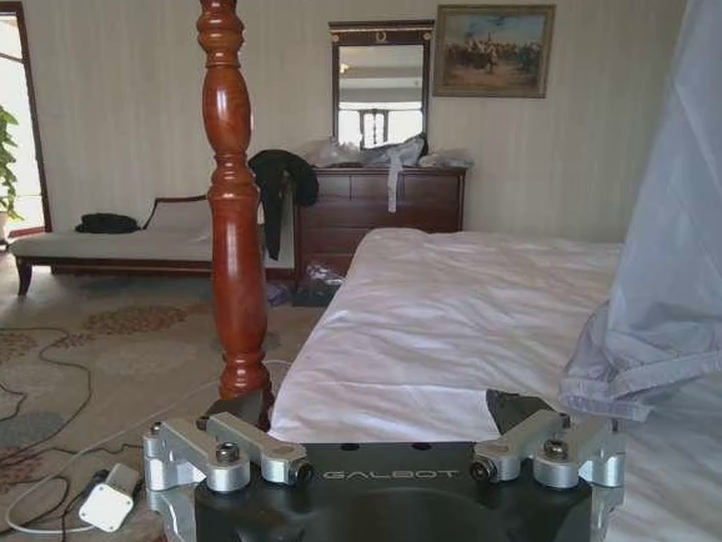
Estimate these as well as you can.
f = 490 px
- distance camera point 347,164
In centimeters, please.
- The camera is 341.1 cm from point 347,164.
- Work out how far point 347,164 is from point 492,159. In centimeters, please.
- It's about 114.5 cm.
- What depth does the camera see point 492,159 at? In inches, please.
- Roughly 148.1 in from the viewpoint.
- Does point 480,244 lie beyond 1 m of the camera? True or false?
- True
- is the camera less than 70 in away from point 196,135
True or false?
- False
